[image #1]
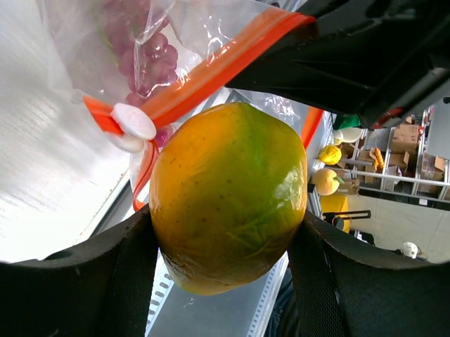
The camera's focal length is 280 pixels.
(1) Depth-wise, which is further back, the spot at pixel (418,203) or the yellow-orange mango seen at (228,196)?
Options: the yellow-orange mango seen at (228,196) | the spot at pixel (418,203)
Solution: the spot at pixel (418,203)
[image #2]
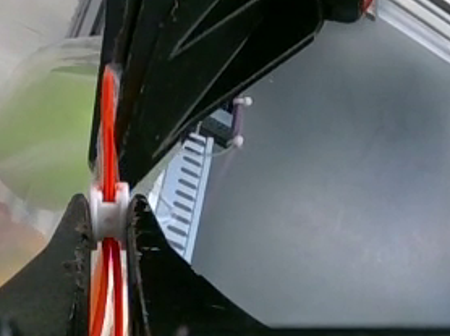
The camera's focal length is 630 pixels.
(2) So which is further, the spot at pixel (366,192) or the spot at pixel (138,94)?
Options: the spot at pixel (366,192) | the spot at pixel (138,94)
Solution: the spot at pixel (366,192)
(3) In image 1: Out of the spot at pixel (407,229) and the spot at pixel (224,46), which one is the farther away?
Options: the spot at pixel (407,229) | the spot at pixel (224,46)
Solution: the spot at pixel (407,229)
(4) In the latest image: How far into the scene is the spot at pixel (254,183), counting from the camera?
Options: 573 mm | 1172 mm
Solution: 573 mm
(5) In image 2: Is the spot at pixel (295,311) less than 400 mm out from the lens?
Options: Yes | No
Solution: No
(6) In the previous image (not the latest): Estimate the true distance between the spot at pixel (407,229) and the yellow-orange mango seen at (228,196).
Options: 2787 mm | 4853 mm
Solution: 4853 mm
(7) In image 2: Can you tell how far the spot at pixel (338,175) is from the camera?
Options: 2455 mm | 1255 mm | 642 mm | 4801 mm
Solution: 642 mm
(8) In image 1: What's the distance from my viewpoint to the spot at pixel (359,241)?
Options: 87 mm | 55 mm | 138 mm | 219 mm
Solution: 87 mm
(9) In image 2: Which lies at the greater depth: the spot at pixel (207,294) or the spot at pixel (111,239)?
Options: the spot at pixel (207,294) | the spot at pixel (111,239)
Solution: the spot at pixel (111,239)
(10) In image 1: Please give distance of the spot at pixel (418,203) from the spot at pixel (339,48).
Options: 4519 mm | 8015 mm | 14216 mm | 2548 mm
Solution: 4519 mm
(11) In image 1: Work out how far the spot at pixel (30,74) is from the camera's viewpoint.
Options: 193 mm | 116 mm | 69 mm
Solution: 193 mm
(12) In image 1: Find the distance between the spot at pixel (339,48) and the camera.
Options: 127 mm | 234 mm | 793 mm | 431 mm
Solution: 127 mm
